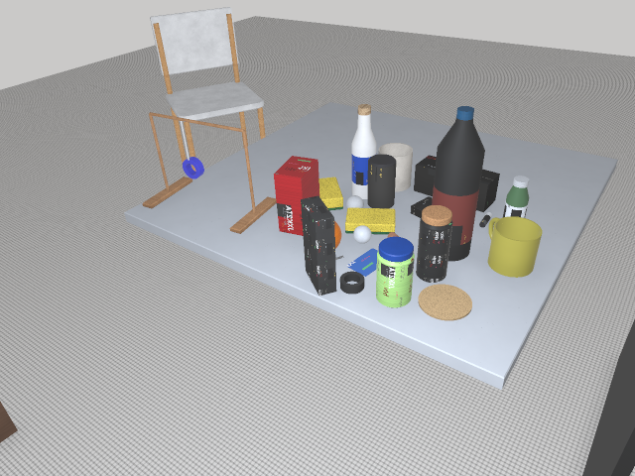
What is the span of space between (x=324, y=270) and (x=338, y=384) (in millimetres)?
830

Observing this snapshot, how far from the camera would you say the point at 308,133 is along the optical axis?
65.40 inches

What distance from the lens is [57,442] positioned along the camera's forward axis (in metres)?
1.541

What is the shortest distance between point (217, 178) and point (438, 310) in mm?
758

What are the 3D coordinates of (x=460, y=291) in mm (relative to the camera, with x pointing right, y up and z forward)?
(274, -101, 981)

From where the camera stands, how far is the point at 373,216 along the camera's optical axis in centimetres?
117.4

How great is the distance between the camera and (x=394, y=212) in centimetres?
118.4

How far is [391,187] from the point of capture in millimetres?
1216

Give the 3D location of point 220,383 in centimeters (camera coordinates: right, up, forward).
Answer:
(-32.1, -48.2, 170.2)

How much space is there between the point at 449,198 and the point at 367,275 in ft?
0.725

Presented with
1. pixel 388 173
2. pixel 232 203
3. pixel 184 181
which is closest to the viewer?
pixel 388 173

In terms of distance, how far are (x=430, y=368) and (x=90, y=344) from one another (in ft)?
3.990

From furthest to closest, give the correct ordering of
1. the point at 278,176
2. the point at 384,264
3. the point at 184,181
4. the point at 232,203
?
the point at 184,181
the point at 232,203
the point at 278,176
the point at 384,264

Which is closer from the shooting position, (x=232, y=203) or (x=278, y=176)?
(x=278, y=176)

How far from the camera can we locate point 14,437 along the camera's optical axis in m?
1.562

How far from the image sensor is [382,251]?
89.9 cm

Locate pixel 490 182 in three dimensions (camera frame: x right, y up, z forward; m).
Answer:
(0.400, 0.127, 1.186)

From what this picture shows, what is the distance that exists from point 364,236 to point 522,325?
0.366 meters

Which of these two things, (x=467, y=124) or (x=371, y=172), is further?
(x=371, y=172)

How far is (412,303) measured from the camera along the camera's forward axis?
96.3 cm

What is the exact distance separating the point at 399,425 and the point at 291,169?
881 mm

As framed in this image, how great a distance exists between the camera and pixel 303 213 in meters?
0.969

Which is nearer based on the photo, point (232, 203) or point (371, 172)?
point (371, 172)
